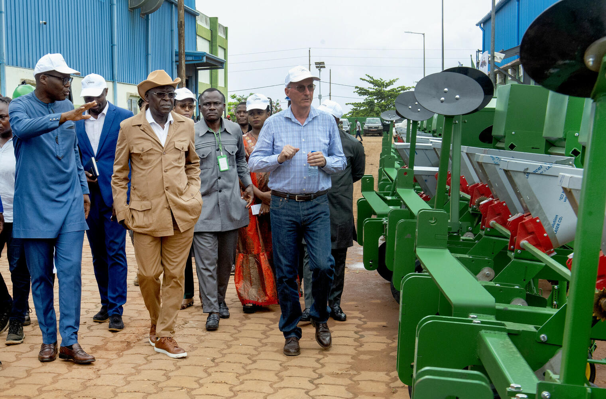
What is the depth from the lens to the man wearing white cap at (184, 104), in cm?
657.4
